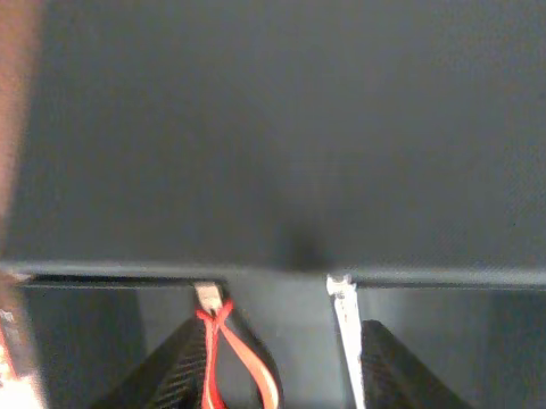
From the camera, how far is the spot at pixel (334, 376)?
=> approx. 21.5 cm
Tell me which of the spot at pixel (504, 241) and the spot at pixel (152, 165) sits nearer to the lens.
=> the spot at pixel (504, 241)
Work out how far the spot at pixel (407, 189) is from the camera's viewpoint.
=> approx. 11.2 cm
